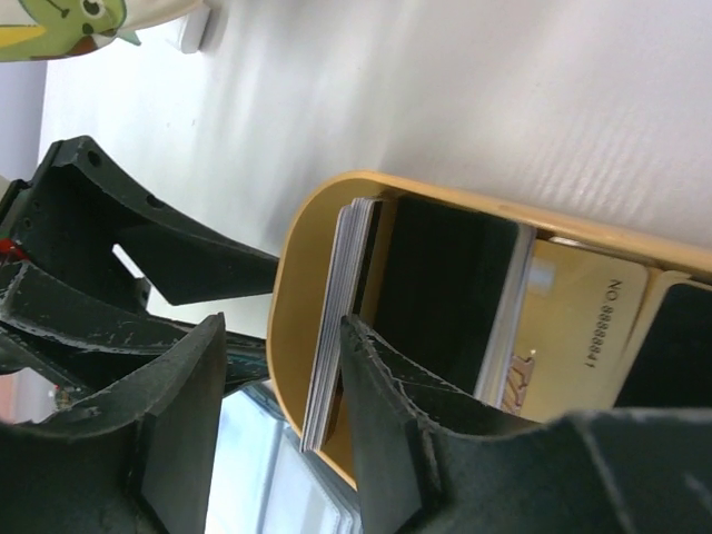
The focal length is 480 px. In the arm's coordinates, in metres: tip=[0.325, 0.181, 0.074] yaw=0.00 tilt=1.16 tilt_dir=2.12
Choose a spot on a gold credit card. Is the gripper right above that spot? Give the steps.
Gold credit card: at (582, 303)
Where the gripper would land: (413, 311)
Offset right in the image ≈ 0.067 m
Offset up in the image ≈ 0.007 m
Image right, in the arm's axes = (cos(yaw), sin(yaw)) = (cos(0.00), sin(0.00)) = (1.000, 0.000)
Image up, in the arm's axes = (-sin(yaw), cos(yaw)) = (0.000, 1.000)
Move = offset right × image right + offset up × image up = 0.067 × (1.000, 0.000) + 0.007 × (0.000, 1.000) = (0.067, 0.007) m
Target = tip + move = (0.325, 0.181) + (0.067, 0.007) = (0.392, 0.188) m
Distance to move = √(0.067² + 0.007²) = 0.067 m
Lined up (within 0.02 m)? 0.067 ≥ 0.02, so no
